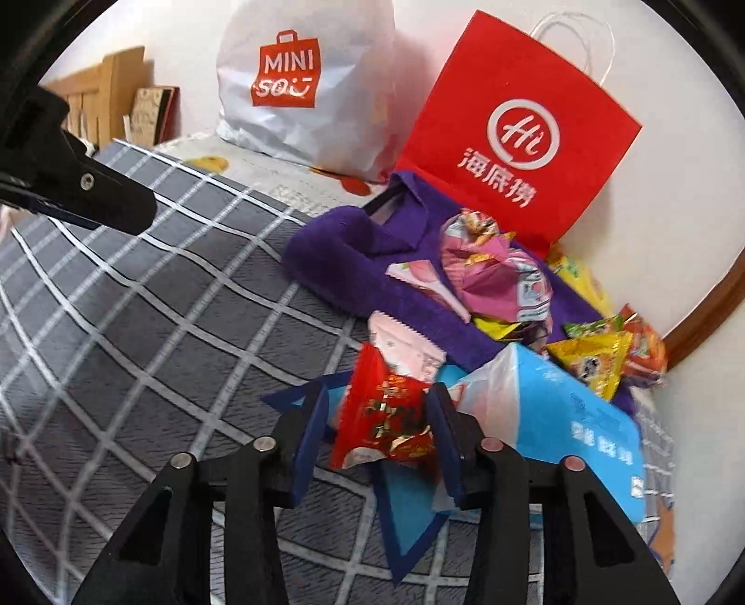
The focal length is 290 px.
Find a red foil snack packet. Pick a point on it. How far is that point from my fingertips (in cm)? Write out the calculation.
Where the fingertips would meet: at (381, 395), depth ~ 12.9 cm
Red foil snack packet: at (384, 419), depth ~ 11.2 cm
Ahead = object depth - fingertip depth = 11.2 - 12.9 = -1.7 cm
Right of the fingertips ~ 0.1 cm
Down from the fingertips ~ 0.5 cm
Total distance = sqrt(ahead**2 + right**2 + down**2) = sqrt((-1.7)**2 + 0.1**2 + 0.5**2) = 1.8 cm
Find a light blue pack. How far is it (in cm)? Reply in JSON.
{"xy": [559, 410], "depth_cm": 11.6}
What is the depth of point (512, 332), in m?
0.168
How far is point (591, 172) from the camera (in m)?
0.231
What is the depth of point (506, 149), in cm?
25.9
